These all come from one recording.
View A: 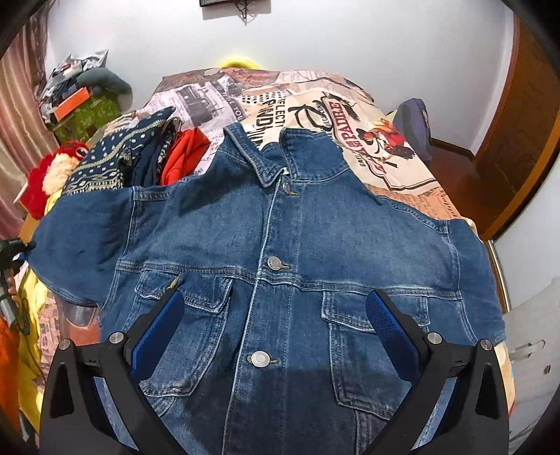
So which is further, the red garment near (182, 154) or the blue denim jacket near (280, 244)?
the red garment
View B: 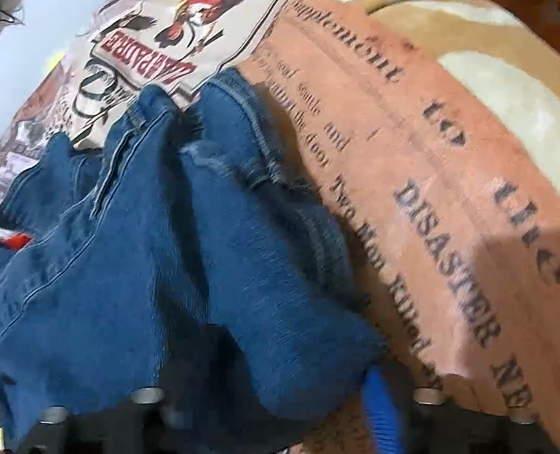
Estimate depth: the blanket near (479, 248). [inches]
3.7 inches
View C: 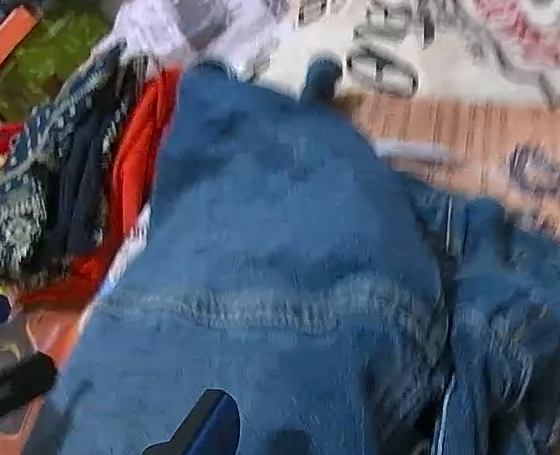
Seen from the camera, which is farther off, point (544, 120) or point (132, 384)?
point (544, 120)
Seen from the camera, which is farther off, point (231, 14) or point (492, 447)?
point (231, 14)
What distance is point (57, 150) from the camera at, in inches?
17.6 inches
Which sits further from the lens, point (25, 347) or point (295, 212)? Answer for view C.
point (25, 347)
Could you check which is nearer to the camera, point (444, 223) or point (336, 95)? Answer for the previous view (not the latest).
point (444, 223)
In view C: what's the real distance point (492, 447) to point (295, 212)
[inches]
4.7 inches
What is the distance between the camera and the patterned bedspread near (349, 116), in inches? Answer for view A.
18.6 inches
